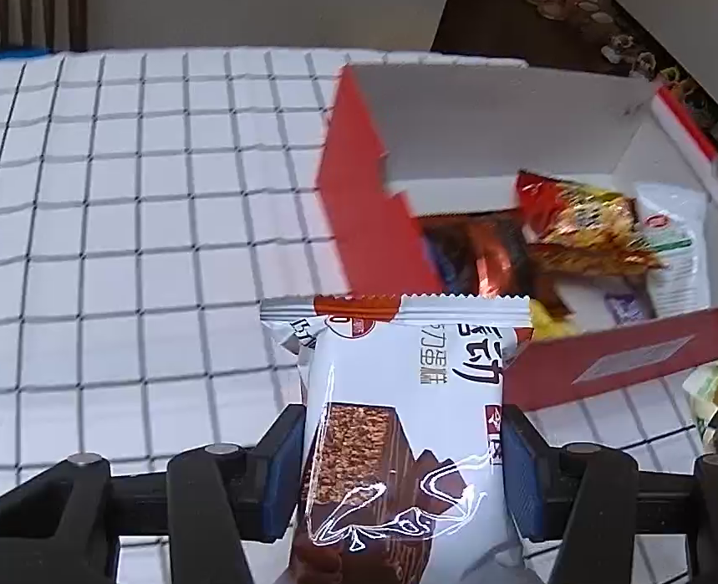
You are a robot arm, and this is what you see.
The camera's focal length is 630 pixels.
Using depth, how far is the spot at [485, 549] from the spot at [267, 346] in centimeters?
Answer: 25.8
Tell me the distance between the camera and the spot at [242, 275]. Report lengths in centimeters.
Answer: 40.0
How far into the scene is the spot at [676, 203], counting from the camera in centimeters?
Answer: 40.9
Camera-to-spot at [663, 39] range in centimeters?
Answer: 206.8
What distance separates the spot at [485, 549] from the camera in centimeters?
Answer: 13.0
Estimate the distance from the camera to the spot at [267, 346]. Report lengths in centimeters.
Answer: 37.3
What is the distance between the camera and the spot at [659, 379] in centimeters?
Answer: 41.3
